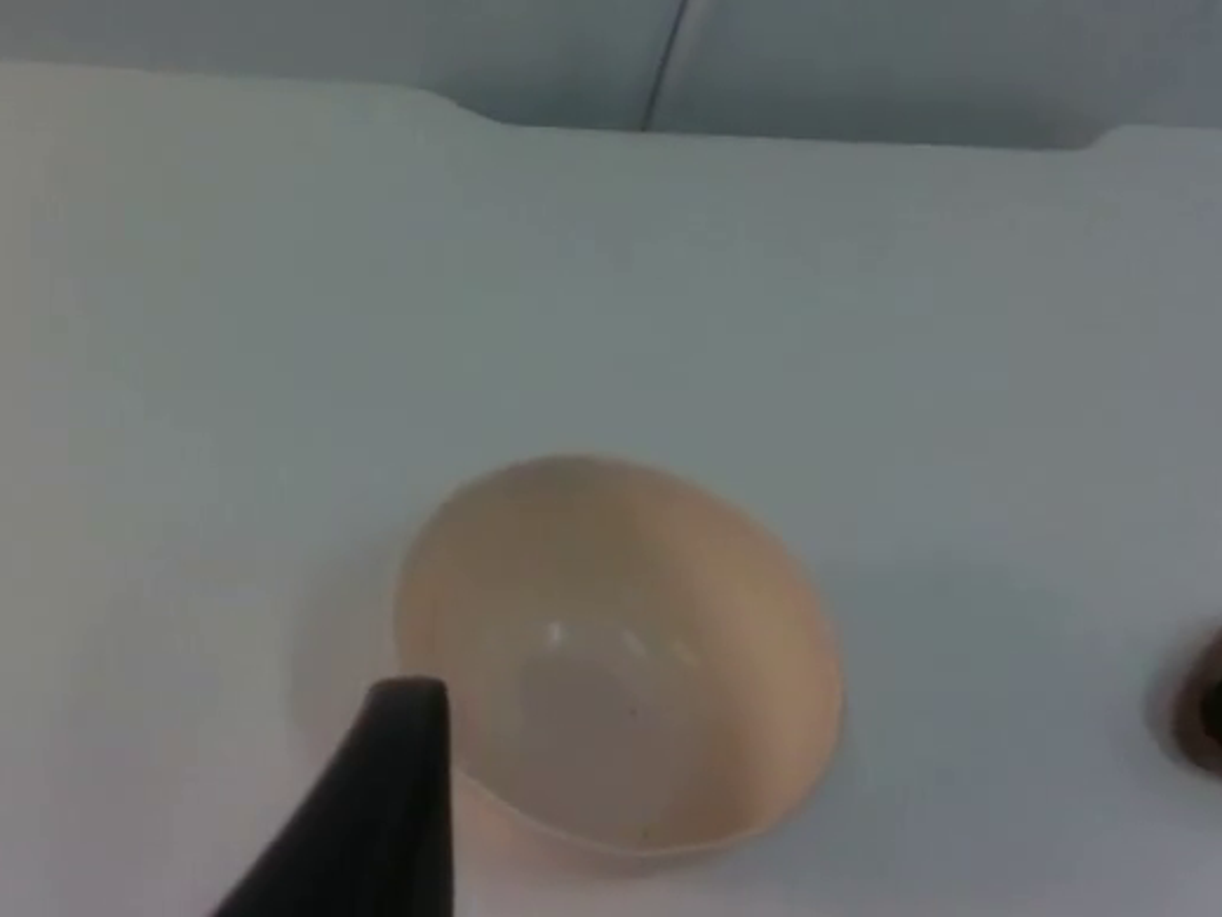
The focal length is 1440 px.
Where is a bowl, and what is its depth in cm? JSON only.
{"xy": [619, 654], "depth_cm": 52.0}
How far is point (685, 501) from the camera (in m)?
0.505
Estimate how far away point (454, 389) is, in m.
0.604
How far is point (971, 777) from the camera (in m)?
0.521
